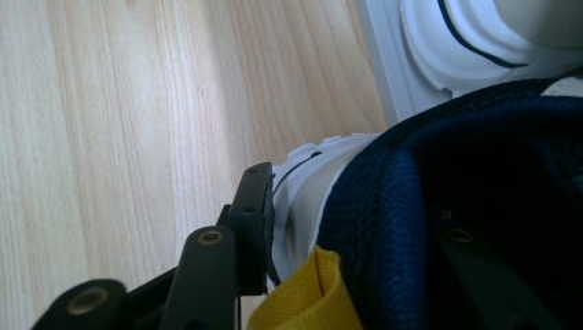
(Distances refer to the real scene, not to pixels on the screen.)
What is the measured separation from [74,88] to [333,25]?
0.460 ft

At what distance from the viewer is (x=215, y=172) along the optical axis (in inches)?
6.08

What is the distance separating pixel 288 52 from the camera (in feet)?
0.526

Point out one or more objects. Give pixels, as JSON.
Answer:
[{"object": "navy-and-white mesh sneaker", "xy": [439, 206]}]

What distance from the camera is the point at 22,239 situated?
0.148 meters

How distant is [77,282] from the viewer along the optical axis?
14.8 centimetres

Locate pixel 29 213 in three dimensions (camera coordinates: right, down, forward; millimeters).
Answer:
(-131, 25, 148)

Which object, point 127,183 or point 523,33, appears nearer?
point 523,33

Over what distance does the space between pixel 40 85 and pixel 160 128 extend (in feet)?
0.213

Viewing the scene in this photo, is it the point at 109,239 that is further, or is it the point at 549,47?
the point at 109,239

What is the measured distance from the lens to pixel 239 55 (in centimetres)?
15.9

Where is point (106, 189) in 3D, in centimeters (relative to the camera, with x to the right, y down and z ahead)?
(-9.4, 1.2, 15.1)

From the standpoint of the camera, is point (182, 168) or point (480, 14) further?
point (182, 168)

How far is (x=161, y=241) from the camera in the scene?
151 millimetres

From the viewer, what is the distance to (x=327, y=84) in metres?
0.160

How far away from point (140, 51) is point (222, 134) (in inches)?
2.41

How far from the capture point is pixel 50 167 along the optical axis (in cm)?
15.0

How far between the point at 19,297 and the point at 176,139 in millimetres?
108
